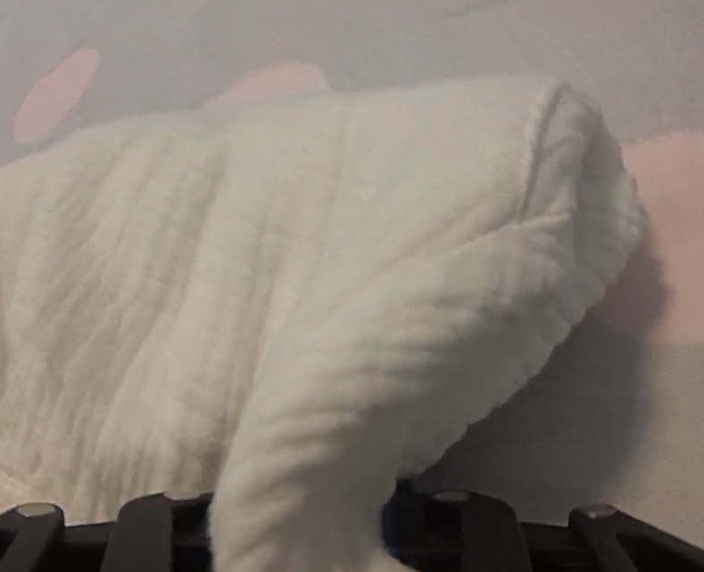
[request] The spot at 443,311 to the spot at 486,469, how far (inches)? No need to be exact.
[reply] 3 inches
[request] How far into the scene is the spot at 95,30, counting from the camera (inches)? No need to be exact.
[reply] 15 inches
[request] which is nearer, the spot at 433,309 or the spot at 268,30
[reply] the spot at 433,309
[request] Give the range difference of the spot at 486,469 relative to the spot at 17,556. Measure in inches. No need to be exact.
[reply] 4 inches
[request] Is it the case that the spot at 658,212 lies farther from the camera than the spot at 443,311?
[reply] yes
